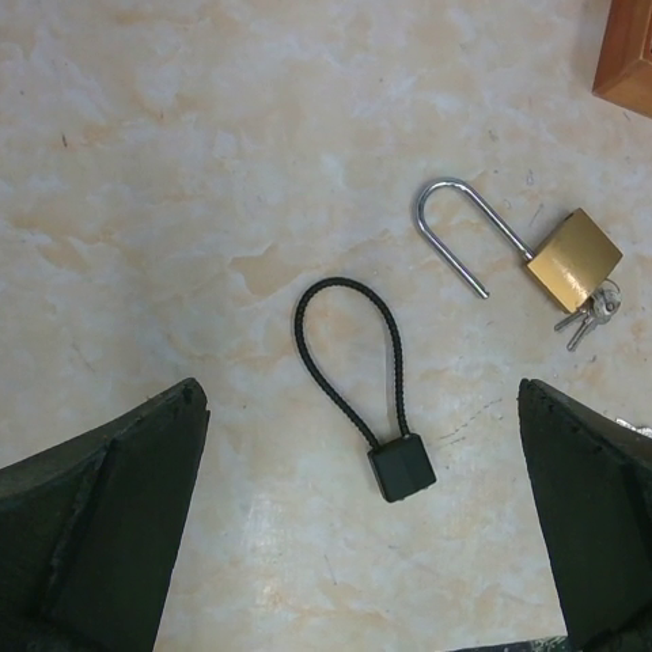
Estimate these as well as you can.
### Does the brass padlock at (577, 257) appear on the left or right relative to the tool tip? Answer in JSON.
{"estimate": "right"}

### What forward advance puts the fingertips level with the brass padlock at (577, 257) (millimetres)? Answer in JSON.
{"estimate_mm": 177}

